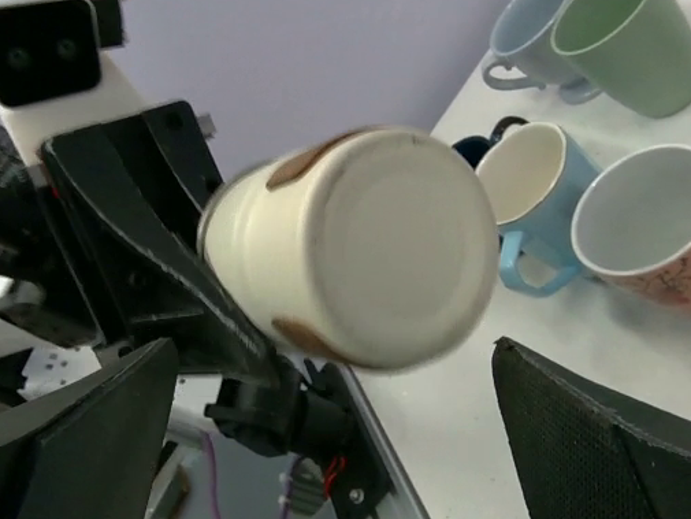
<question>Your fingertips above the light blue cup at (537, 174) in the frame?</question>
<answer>No.</answer>
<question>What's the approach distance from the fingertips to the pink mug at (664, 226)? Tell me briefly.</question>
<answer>About 15.1 cm along the axis.</answer>
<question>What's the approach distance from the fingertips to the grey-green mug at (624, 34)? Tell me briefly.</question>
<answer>Roughly 27.2 cm ahead of the tips.</answer>
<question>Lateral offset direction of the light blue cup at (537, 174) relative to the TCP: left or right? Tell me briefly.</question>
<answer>The light blue cup at (537, 174)? right.</answer>
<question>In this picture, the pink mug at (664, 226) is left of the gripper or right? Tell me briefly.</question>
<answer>Easy: right.</answer>
